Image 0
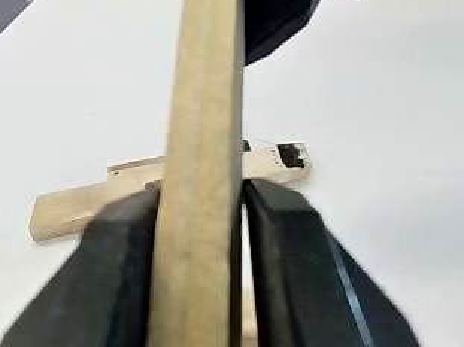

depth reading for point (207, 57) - 4 inches
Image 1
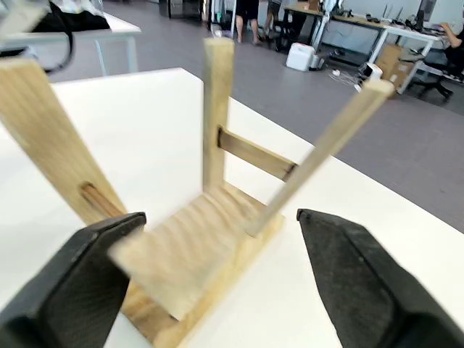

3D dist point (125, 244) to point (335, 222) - 3 inches
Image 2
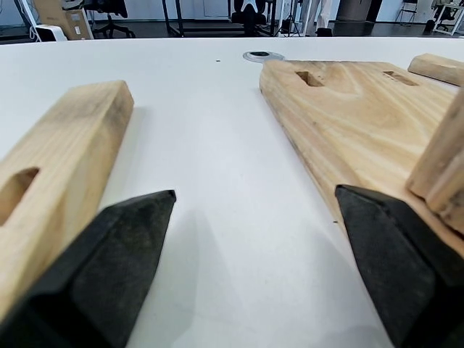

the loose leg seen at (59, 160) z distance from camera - 4 inches
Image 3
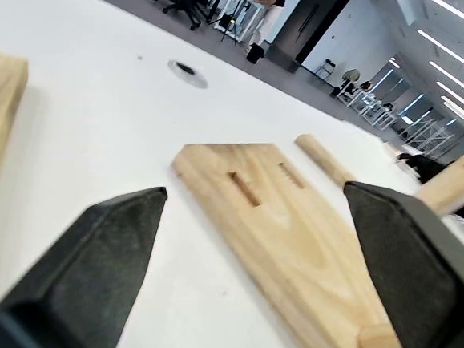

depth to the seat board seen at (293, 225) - 9 inches
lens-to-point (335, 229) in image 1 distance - 3 inches
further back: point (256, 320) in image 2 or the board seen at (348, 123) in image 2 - the board seen at (348, 123) in image 2
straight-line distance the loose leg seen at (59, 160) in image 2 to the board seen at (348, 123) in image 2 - 7 inches
